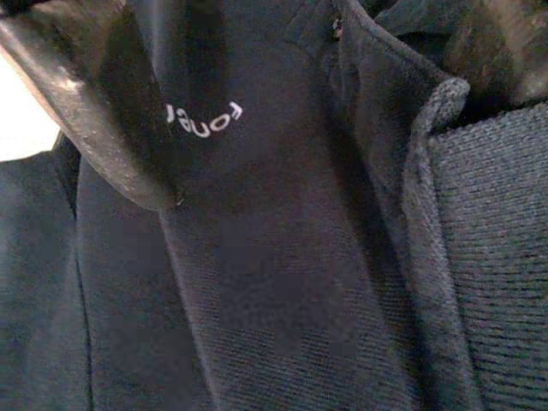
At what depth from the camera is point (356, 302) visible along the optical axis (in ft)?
0.242

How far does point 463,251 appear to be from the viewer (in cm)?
6.3

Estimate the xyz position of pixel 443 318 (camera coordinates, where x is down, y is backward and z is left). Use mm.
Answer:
(19, -61, -31)

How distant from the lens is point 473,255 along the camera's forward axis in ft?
0.203

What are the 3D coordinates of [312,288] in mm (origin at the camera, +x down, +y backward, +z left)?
(18, -78, -9)

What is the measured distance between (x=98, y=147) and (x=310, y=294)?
55 millimetres

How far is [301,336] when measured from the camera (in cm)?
7.5

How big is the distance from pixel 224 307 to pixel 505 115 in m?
0.073

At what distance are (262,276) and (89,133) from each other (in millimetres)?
50

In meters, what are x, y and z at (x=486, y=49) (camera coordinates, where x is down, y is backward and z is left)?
(-0.030, -0.061, -0.039)

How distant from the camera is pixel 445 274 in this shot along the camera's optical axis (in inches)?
2.48

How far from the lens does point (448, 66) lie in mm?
69

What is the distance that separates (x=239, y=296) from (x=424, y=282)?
0.141ft

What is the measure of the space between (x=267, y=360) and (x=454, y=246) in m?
0.046

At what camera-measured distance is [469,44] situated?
63 mm

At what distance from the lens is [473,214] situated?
2.44 inches

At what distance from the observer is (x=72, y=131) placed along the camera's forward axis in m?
0.062

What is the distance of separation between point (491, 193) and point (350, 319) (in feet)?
0.123
